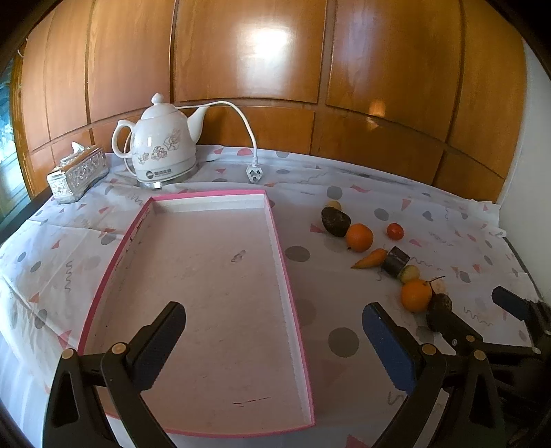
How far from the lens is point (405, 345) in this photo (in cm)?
6.4

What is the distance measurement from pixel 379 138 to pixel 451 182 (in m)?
0.300

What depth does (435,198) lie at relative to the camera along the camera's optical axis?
458 mm

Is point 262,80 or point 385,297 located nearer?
point 385,297

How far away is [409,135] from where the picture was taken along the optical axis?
0.427 m

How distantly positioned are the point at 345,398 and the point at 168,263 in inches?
9.03

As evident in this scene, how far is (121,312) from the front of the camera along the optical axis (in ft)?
0.549

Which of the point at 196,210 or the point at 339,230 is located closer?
the point at 339,230

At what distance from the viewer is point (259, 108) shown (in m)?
0.440

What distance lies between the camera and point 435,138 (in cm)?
40.9

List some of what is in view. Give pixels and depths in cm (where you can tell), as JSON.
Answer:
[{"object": "silver tissue box", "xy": [77, 172]}, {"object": "shallow pink tray", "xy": [229, 275], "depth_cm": 22.3}, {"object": "white kettle", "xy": [162, 144], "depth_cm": 33.8}]

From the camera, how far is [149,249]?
242mm

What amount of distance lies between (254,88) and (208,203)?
32.3 centimetres

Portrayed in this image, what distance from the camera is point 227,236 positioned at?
271 millimetres

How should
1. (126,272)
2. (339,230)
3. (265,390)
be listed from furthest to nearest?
(339,230) → (126,272) → (265,390)

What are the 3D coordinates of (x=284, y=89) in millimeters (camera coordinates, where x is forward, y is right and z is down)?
(405, 25, -353)

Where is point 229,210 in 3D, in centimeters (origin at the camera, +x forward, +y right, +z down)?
(31.6, -6.7, -4.4)

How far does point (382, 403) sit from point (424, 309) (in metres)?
0.120
